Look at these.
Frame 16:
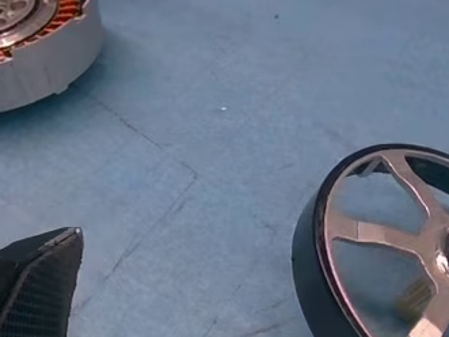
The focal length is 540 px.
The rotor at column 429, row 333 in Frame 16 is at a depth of 5.0 inches.
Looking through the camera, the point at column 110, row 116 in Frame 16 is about 8.8 inches away.
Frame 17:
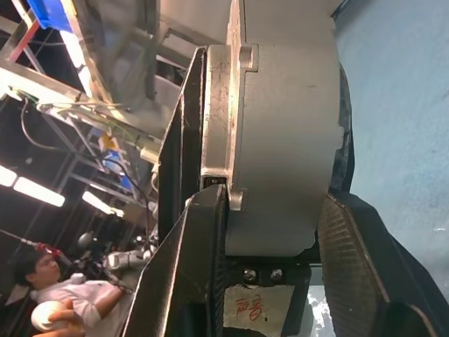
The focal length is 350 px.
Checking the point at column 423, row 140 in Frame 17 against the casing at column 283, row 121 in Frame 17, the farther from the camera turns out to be the point at column 423, row 140 in Frame 17.
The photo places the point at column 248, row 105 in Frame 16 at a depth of 9.1 inches.
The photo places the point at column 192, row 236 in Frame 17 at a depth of 2.8 inches.
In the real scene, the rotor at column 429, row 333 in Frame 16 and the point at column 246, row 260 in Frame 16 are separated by 2.6 inches, point to point.
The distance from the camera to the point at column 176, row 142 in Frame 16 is 8.4 inches.
